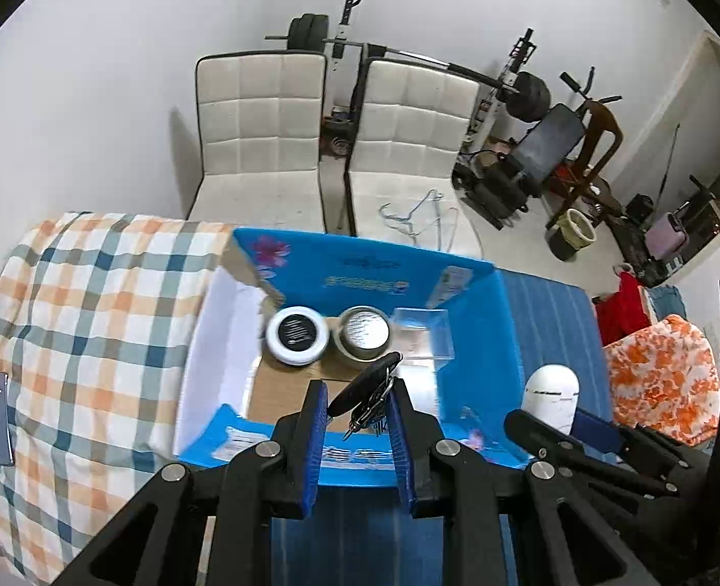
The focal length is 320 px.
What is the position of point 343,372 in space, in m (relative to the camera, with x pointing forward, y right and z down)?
(0.388, -0.020, 0.100)

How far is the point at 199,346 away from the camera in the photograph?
10.71 inches

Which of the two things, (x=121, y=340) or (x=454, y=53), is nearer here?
(x=121, y=340)

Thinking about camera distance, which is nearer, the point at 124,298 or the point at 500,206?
the point at 124,298

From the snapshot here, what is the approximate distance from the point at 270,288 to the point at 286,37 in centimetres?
153.2

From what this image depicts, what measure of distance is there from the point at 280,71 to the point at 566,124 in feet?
5.373

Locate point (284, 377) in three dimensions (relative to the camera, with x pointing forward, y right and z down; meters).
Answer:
(0.366, -0.091, 0.102)

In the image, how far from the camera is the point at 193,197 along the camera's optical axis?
3.864 feet

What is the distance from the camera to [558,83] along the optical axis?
1484 mm

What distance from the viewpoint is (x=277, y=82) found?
75.6 centimetres

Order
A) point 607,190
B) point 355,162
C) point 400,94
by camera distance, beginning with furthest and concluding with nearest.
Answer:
point 607,190
point 355,162
point 400,94

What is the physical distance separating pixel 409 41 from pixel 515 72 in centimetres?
65.3

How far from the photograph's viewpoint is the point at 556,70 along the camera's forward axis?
4.569ft

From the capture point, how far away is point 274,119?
847mm

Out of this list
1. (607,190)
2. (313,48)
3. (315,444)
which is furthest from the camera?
(607,190)

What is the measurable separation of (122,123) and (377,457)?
950mm

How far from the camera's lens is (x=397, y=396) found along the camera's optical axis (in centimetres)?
10.9

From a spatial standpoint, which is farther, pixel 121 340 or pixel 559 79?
pixel 559 79

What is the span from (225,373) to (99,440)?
21.3cm

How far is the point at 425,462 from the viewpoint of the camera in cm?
7.3

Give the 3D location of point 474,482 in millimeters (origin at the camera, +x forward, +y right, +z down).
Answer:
(60, 27, 44)

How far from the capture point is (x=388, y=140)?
3.168 ft

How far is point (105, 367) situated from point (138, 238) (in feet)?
0.711
